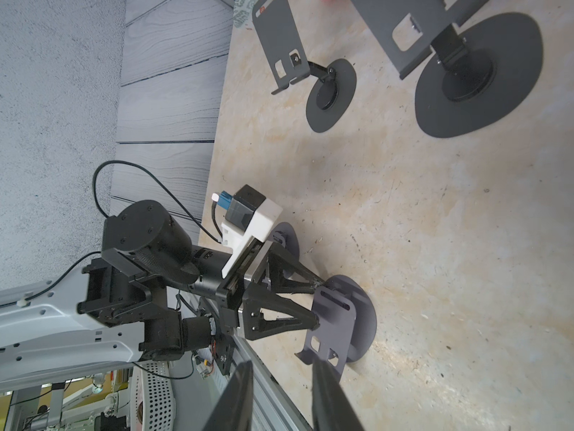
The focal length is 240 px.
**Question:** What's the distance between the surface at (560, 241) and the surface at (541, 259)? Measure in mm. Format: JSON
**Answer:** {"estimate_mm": 13}

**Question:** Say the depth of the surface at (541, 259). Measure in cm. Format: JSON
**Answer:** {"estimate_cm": 15.4}

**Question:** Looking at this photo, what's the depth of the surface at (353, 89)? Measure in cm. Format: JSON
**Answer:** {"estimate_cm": 29.4}

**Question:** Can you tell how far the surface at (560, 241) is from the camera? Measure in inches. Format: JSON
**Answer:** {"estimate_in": 5.9}

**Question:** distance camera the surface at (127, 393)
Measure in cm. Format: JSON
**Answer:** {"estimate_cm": 109.9}

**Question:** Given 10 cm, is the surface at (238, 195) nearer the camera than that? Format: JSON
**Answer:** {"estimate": false}

